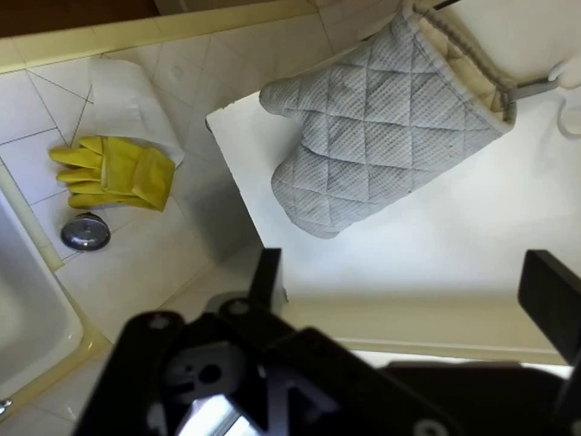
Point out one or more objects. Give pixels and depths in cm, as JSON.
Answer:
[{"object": "oven mitt", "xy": [377, 130], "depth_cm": 43.2}]

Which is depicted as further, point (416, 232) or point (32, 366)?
point (32, 366)

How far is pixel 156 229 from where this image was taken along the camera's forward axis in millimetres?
956

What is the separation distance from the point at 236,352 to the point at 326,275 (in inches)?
21.78

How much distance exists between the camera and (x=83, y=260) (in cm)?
84.7

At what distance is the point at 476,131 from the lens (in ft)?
1.242

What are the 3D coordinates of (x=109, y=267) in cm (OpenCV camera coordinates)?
(-34.8, 9.6, 87.9)

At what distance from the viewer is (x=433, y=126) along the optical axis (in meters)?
0.394

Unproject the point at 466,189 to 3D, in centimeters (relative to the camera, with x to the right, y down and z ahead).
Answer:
(19.1, -3.1, 46.9)

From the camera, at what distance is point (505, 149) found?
1.405 feet

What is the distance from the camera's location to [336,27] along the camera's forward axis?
1.476 m

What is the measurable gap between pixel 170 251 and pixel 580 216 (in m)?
0.780

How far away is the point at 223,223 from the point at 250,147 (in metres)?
0.470

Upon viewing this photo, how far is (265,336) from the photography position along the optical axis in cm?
10.2

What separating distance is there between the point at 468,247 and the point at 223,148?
376 millimetres

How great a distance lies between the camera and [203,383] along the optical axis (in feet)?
0.378

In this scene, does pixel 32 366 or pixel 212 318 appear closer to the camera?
pixel 212 318

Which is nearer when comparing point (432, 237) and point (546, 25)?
point (546, 25)
